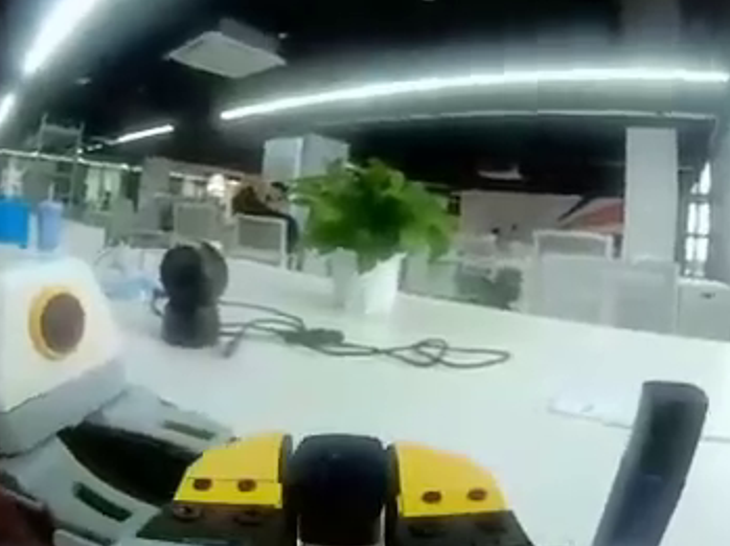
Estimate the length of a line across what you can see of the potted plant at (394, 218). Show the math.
Actual size ≈ 24.9 cm
Edges: (327, 254), (436, 196)
Size in pixels = √((436 − 327)² + (254 − 196)²) = 123 px
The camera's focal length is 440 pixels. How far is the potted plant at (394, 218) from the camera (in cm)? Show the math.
Depth = focal length × actual size / size in pixels = 440 × 24.9 / 123 = 89.1 cm
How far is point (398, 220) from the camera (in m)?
0.85
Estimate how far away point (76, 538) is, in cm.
9.2
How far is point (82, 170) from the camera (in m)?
4.81
